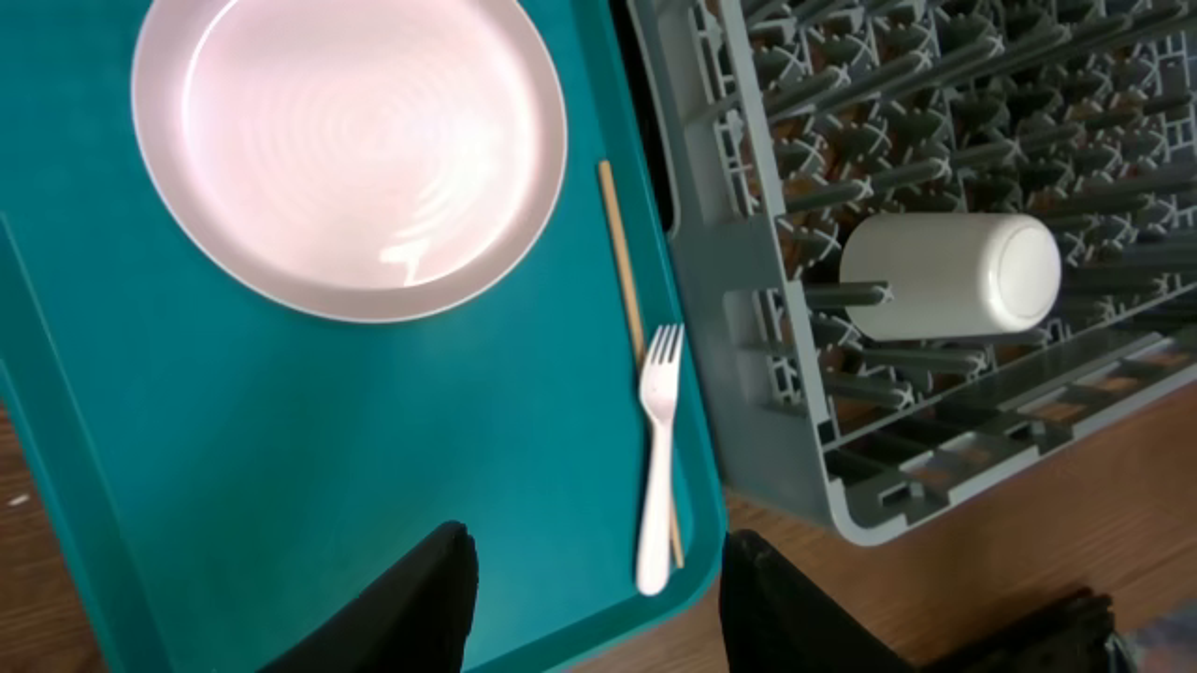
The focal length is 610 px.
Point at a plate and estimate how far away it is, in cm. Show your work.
Location: (350, 152)
Edges: (144, 161), (565, 161)
Size in the image = 565 - 144 = 421 px
True size ~ 18.4 cm
Distance from the camera = focal length * true size / size in the image = 610 * 18.4 / 421 = 26.7 cm
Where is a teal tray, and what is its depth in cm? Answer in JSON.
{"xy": [281, 466], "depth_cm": 29.1}
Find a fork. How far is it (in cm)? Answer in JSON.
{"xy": [659, 430], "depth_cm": 34.2}
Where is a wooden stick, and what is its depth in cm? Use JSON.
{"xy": [623, 281], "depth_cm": 34.2}
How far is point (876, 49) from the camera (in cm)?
38.0
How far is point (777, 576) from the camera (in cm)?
7.5
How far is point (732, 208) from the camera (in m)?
0.29
